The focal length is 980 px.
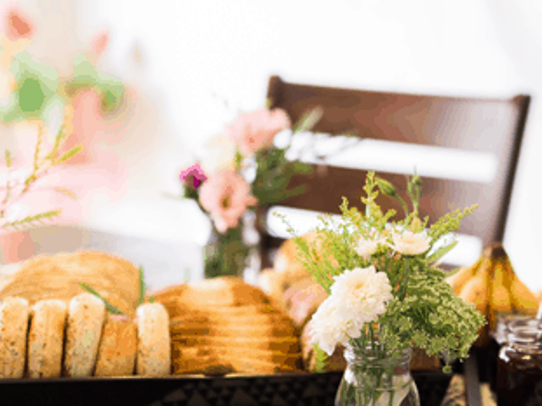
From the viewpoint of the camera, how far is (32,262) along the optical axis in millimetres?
1358

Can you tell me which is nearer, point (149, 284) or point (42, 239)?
point (149, 284)

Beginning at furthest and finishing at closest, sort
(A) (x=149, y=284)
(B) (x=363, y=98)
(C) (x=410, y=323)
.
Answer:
(B) (x=363, y=98) → (A) (x=149, y=284) → (C) (x=410, y=323)

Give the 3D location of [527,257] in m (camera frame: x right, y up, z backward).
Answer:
(0.76, -0.16, -2.86)

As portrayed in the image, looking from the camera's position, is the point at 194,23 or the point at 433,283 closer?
the point at 433,283

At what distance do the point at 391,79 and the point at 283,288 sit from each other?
5.76ft

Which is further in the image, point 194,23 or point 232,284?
point 194,23

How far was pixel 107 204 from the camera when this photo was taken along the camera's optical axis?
3656 mm

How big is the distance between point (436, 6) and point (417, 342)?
2.09 metres

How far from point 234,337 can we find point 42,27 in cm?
281

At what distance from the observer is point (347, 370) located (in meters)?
0.98

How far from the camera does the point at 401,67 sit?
2983 millimetres

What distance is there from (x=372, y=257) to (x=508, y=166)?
30.2 inches

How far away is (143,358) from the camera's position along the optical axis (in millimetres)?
1091

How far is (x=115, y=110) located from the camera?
3587 mm

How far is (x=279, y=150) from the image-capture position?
1440 millimetres

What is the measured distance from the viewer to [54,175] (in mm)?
3458

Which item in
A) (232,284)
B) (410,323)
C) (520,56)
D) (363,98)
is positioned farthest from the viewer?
(520,56)

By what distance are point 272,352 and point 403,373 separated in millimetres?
197

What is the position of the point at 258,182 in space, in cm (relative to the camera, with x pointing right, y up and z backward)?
(-2, 3, -144)

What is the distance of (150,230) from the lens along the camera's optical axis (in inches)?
140

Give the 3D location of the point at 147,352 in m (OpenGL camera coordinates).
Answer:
(-0.13, -0.16, -1.09)

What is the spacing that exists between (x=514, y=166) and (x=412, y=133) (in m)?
0.22
